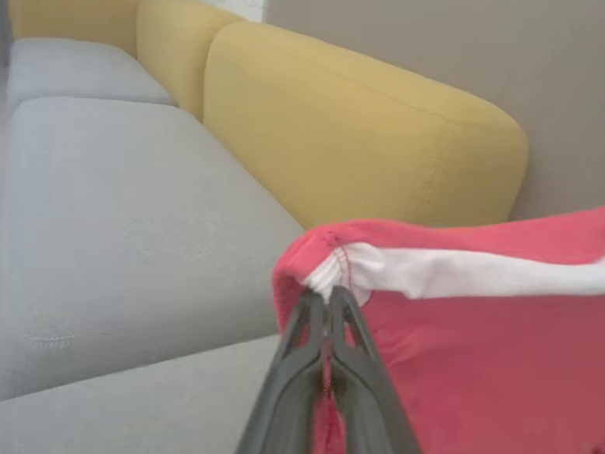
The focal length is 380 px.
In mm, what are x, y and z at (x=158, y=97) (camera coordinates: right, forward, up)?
(-560, 1567, 504)

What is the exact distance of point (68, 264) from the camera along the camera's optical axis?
579mm

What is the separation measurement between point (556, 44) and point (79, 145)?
3.435 ft

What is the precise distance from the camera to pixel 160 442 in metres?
0.346

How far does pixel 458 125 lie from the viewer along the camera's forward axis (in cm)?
62.4

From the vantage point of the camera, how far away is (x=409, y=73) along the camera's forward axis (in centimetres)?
81.4

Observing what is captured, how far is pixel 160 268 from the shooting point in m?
0.607

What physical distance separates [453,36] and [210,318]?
837 millimetres

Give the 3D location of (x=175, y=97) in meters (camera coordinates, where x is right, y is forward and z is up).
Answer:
(-0.548, 1.730, 0.554)

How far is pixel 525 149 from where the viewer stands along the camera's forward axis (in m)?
0.705

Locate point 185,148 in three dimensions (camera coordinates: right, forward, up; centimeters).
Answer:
(-31.5, 107.5, 21.0)

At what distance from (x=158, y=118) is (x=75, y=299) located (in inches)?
34.40

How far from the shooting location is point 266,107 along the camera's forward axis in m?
1.059

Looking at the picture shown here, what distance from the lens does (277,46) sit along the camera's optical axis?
3.535 feet

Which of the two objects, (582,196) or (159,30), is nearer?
(582,196)

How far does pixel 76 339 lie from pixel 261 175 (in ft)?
2.306

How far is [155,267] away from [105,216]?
0.169m

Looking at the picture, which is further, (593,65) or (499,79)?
(499,79)

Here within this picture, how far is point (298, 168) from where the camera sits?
36.68 inches

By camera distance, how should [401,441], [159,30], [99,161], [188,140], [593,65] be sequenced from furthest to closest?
[159,30]
[188,140]
[99,161]
[593,65]
[401,441]

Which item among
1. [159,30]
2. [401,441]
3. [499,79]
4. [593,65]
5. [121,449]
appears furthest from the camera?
[159,30]

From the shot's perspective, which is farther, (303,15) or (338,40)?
(303,15)

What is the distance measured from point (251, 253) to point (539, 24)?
70.7 centimetres
